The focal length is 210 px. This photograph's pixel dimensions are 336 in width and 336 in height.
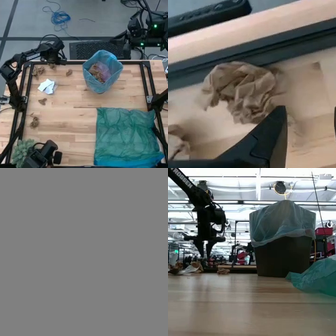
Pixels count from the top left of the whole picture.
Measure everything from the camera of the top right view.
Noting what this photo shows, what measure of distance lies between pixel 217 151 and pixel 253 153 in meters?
0.146

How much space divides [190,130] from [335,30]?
0.492ft

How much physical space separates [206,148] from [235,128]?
0.033 metres

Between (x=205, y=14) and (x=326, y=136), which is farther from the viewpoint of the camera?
(x=205, y=14)

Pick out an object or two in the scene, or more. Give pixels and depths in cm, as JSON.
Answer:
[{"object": "black frame rail", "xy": [298, 34], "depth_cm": 15.4}]

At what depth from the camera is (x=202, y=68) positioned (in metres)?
0.177

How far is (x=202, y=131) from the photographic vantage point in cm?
20.1

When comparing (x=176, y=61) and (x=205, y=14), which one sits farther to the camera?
(x=205, y=14)

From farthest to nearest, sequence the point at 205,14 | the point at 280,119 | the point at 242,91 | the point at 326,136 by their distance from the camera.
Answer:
1. the point at 205,14
2. the point at 326,136
3. the point at 242,91
4. the point at 280,119

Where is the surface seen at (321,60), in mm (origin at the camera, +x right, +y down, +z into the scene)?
(57, -19, 169)

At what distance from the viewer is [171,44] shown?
7.84 inches

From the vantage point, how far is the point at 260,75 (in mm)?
158

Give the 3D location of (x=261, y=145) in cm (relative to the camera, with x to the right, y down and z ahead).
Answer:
(0.3, 1.9, 6.6)

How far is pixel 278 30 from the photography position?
0.170 metres

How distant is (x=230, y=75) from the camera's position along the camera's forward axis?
152mm

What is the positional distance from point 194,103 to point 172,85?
0.084 ft

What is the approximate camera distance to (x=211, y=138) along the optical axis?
200 millimetres

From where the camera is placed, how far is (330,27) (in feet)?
0.484
